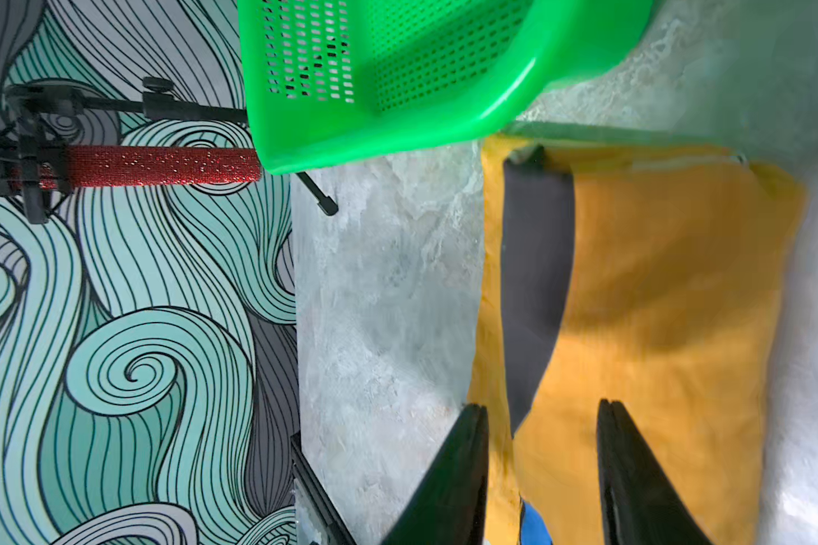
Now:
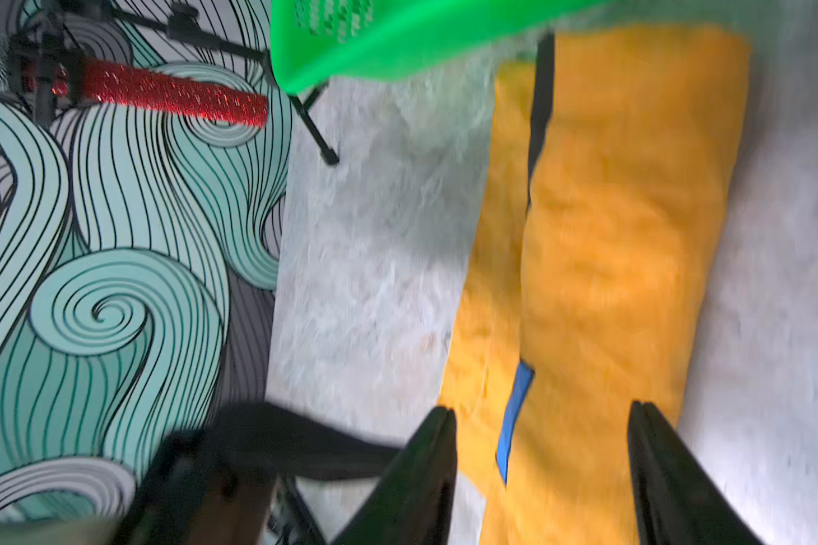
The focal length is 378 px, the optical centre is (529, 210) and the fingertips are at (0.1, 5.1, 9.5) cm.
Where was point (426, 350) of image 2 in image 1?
[443, 414]
